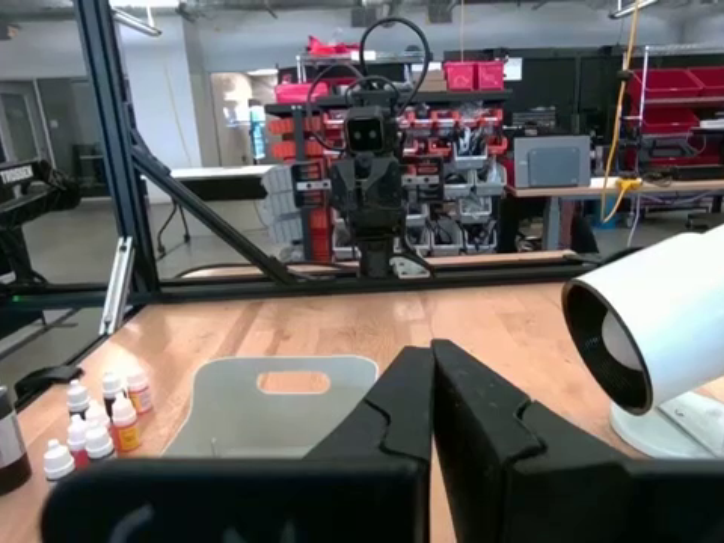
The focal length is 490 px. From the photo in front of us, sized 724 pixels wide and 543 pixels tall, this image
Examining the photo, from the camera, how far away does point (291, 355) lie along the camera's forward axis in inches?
22.54

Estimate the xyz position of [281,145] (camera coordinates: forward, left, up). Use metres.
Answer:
(2.703, 0.436, 0.684)

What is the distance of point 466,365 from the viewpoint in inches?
3.54

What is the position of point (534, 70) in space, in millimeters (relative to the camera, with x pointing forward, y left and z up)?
(3503, -1249, 1454)

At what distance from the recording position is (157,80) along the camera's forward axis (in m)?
4.478

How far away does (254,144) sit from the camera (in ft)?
14.943

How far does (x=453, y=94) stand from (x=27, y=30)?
13.095ft

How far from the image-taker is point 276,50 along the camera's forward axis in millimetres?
4501

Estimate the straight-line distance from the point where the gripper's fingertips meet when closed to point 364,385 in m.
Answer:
0.275

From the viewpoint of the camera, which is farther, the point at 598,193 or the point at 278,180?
the point at 278,180

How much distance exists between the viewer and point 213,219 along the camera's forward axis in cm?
72.9

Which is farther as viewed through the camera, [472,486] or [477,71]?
[477,71]

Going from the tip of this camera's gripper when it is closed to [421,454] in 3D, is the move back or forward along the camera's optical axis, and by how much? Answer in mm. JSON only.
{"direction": "back", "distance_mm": 49}

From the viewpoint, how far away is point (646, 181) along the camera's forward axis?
2247 millimetres

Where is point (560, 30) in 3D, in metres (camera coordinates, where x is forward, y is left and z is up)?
(4.271, -1.754, 2.125)

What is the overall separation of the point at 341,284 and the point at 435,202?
1.617 meters

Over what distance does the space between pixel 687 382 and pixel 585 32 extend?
4.854 meters

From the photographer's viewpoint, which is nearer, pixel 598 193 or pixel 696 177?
pixel 598 193

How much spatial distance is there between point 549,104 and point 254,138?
2543 millimetres

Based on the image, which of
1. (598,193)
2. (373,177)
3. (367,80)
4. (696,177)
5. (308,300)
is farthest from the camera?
(696,177)

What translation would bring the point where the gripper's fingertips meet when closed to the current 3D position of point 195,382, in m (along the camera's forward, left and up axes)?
(0.264, 0.140, -0.064)

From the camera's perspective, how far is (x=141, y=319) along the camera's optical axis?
709mm

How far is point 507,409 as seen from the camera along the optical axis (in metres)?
0.071

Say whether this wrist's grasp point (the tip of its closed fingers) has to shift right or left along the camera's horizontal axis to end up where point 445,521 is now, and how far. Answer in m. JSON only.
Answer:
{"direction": "right", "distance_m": 0.040}

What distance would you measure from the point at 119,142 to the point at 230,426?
48.8cm

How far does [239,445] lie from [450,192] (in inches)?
77.19

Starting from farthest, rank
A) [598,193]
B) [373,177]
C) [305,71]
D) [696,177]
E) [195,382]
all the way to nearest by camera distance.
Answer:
[305,71] → [696,177] → [598,193] → [373,177] → [195,382]
